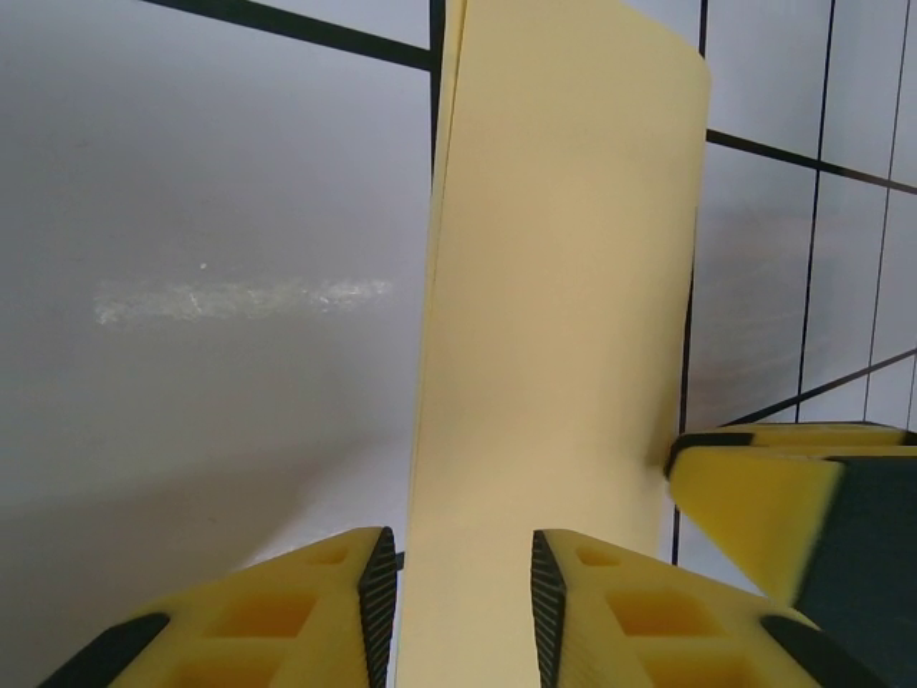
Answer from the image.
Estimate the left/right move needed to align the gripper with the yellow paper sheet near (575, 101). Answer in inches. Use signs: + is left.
-1.1
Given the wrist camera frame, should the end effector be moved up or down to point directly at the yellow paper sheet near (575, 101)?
up
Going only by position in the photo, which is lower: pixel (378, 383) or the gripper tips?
the gripper tips
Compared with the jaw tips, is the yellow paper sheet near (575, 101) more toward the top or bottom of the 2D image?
top
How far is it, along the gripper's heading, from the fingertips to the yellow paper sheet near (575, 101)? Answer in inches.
3.1
